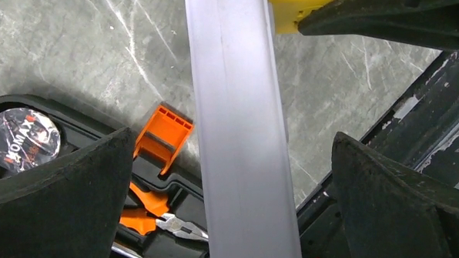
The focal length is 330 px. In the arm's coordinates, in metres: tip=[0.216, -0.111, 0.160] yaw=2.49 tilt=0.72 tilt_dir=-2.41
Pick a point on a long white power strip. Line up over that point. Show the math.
Long white power strip: pixel (241, 130)
Spot straight below the gripper: (232, 136)
Gap right in the image ~ -0.001 m
Gap up in the image ~ 0.013 m
Image right, in the arm's axes = (cos(yaw), sin(yaw)) = (cos(2.49), sin(2.49)) = (-0.795, 0.606)
Image up, in the arm's axes = (-sin(yaw), cos(yaw)) = (-0.606, -0.795)
Move = gap right * image right + gap up * image up = -0.001 * (-0.795, 0.606) + 0.013 * (-0.606, -0.795) = (-0.007, -0.011) m
New position = tip + move = (0.216, -0.111) + (-0.007, -0.011) = (0.209, -0.122) m
Length of the move = sqrt((-0.007)**2 + (-0.011)**2) = 0.013 m
Lined up to begin with (within 0.02 m)? 0.013 < 0.02, so yes
